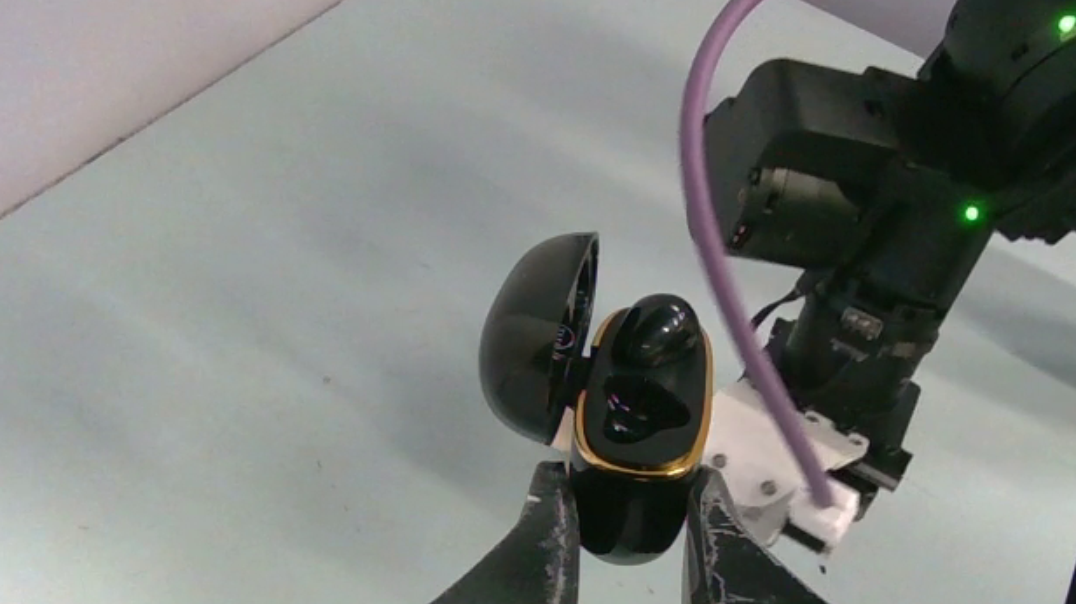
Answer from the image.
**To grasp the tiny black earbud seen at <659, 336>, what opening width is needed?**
1.4 cm

